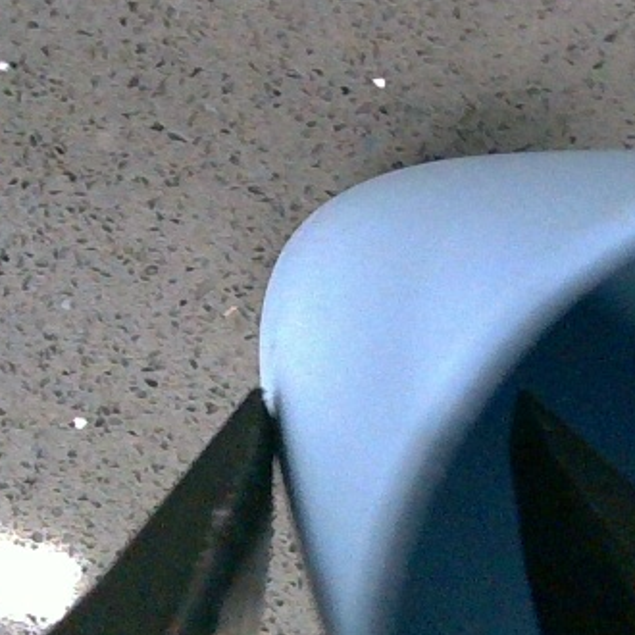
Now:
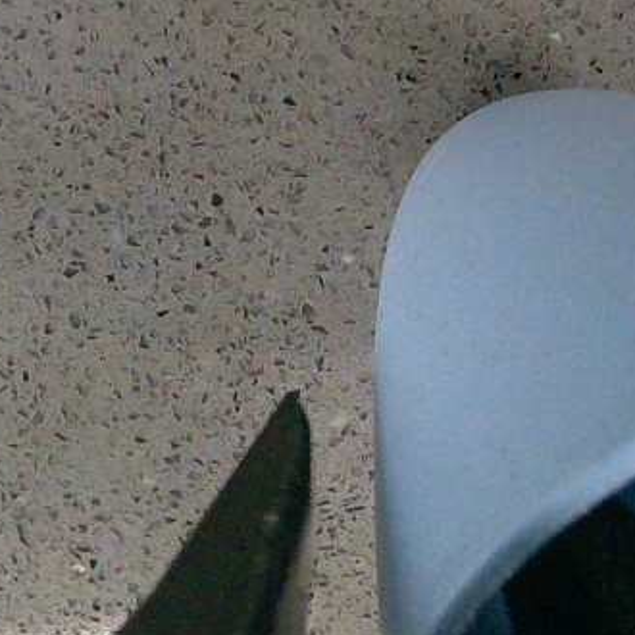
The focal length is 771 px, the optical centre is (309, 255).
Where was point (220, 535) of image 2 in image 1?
on the gripper
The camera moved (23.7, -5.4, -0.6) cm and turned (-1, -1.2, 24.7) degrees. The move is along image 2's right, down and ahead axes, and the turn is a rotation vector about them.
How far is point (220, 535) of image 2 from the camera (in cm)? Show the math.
Match in image 1: it moves with the camera, so can't triangulate
Depth ≈ 7.2 cm
